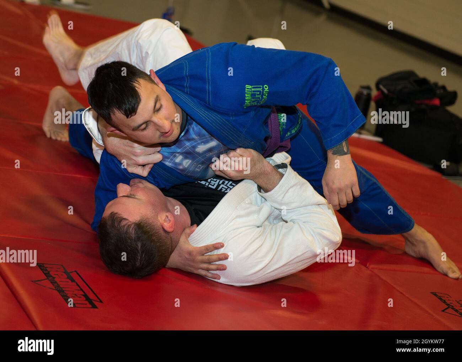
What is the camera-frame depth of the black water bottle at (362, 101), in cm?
477.0
